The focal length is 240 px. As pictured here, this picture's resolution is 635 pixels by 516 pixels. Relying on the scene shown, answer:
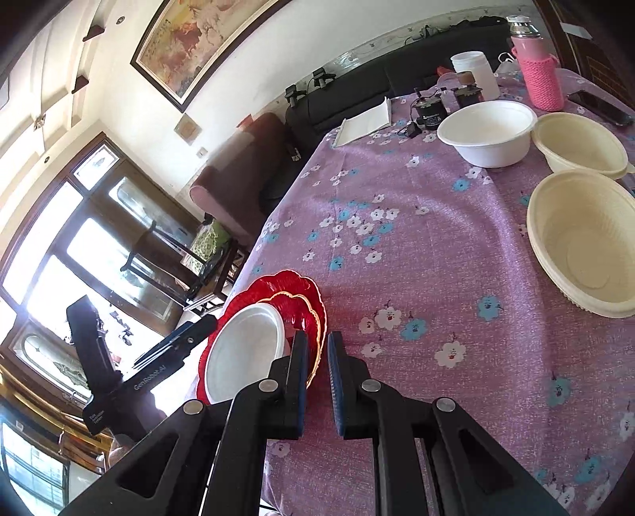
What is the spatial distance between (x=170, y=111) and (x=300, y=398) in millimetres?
2862

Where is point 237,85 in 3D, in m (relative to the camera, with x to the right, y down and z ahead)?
(-0.638, -1.573, 1.512)

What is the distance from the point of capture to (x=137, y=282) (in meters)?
2.517

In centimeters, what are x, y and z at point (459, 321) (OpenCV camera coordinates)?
(12.4, 4.0, 17.9)

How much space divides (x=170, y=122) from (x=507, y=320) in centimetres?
297.6

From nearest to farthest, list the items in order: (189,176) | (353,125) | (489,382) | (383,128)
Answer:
(489,382), (383,128), (353,125), (189,176)

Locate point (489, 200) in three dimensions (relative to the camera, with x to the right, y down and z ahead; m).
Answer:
(0.195, -0.081, 0.209)

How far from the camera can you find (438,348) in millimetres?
178

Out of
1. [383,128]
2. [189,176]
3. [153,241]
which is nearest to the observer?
[383,128]

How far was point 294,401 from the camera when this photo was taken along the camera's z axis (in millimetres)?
74

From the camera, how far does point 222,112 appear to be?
176.4 cm

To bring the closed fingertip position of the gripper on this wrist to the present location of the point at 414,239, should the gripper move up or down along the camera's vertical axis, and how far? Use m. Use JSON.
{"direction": "up", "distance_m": 0.077}

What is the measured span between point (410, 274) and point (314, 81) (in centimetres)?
170.5

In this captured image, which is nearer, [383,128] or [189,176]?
[383,128]

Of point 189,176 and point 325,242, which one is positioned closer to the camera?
point 325,242

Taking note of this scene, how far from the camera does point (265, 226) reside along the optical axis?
52.1 centimetres

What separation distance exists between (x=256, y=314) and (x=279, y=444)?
0.153 meters

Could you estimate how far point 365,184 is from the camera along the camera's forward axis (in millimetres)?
389

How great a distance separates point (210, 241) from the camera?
1.902 m

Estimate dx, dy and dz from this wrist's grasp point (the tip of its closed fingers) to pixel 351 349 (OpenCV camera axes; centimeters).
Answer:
(3.6, 3.7, 9.8)

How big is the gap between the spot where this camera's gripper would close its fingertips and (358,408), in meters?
0.060

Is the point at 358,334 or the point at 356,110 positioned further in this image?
the point at 356,110

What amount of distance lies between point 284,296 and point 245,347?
8.3 cm

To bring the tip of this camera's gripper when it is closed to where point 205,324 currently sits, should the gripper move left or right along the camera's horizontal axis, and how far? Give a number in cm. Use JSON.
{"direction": "left", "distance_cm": 10.4}

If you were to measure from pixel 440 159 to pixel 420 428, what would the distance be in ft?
1.196

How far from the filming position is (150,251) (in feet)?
4.555

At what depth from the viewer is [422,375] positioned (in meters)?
0.172
